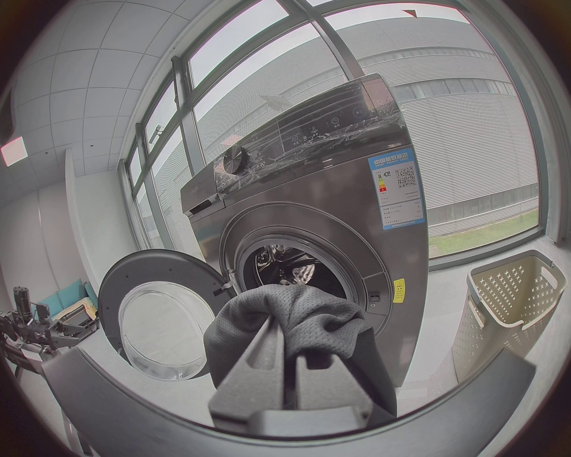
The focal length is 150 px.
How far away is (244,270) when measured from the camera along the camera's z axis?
1.353 ft

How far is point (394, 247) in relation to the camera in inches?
8.43

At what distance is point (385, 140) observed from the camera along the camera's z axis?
0.573 ft

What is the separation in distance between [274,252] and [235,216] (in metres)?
0.40

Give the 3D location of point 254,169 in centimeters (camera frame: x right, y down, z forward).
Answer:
(-6.0, -10.8, 27.4)

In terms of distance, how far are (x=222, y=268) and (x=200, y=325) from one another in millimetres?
179

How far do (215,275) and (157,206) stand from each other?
2.59 meters

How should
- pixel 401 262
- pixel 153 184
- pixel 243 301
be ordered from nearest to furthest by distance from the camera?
pixel 243 301, pixel 401 262, pixel 153 184

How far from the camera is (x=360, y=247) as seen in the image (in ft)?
0.80

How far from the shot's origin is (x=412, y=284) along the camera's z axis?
0.21m

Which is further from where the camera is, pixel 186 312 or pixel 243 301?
pixel 186 312

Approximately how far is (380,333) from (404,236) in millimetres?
235

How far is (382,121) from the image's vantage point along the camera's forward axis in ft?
0.53

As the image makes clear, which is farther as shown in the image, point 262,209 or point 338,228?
point 262,209

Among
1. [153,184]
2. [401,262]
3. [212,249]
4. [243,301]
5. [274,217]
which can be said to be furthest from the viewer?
[153,184]

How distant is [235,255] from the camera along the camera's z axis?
15.93 inches

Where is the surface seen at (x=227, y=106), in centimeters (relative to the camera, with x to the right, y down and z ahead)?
(-51.5, -106.2, 108.0)

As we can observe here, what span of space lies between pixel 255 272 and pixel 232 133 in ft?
3.93

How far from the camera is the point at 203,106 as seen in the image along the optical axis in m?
1.20

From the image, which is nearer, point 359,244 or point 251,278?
point 359,244

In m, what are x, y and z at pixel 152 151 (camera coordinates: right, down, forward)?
(-2.089, -1.194, 1.775)

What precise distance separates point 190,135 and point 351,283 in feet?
5.88

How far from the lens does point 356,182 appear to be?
0.696 feet
